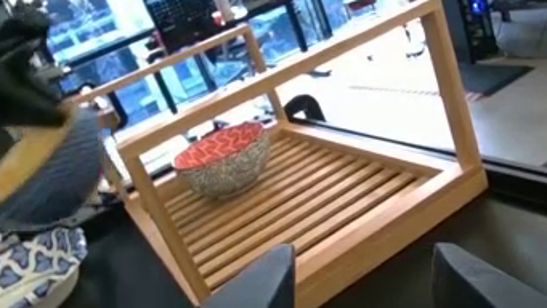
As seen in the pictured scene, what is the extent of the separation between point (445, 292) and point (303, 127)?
0.693m

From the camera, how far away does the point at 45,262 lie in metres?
0.630

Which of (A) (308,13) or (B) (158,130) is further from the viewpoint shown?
(A) (308,13)

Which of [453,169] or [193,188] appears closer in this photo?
[453,169]

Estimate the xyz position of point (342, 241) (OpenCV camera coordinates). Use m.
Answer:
(0.055, 0.069, 0.407)

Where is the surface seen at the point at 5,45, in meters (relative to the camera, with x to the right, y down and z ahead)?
(-0.228, -0.092, 0.482)

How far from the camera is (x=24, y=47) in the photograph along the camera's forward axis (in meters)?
0.492

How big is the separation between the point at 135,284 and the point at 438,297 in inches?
19.34

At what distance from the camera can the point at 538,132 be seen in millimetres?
2346

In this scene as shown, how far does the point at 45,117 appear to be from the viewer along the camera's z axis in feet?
1.619

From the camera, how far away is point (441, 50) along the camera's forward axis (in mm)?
401

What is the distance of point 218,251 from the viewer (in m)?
0.549

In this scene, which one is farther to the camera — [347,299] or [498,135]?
[498,135]

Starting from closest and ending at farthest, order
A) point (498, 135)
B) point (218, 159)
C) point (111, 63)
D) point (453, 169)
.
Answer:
point (453, 169), point (218, 159), point (498, 135), point (111, 63)

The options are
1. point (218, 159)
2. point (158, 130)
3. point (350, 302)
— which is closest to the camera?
point (158, 130)

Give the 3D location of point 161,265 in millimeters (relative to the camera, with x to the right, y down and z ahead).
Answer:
(-117, 119, 566)

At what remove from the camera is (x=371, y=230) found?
1.332ft

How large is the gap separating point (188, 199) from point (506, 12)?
428.1 centimetres

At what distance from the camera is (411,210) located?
416 mm

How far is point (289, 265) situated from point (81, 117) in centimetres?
45.4

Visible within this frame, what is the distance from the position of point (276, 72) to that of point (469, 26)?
3828mm

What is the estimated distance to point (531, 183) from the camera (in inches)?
16.14

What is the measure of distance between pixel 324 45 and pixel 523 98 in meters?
2.756
